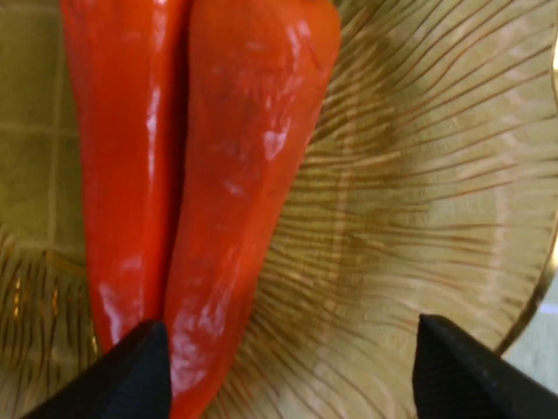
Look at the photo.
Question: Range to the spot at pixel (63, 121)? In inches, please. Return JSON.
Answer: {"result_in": 6.7}

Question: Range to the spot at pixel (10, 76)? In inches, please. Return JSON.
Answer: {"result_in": 6.8}

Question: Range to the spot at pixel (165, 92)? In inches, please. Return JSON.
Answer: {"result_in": 5.4}

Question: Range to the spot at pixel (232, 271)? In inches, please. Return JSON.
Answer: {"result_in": 5.5}

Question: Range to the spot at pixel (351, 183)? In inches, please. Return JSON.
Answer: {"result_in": 6.3}

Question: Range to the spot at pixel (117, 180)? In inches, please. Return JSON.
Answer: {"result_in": 5.5}

